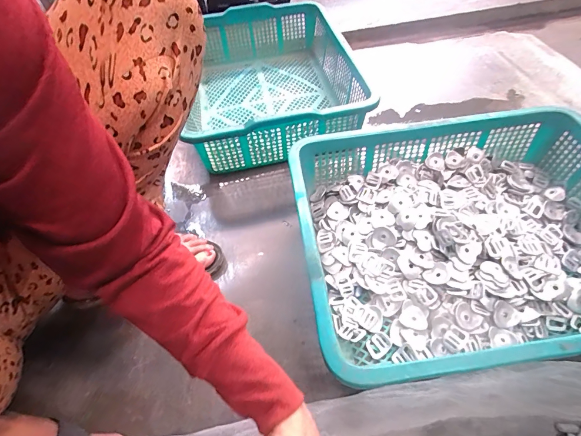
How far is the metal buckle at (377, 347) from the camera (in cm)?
44.8
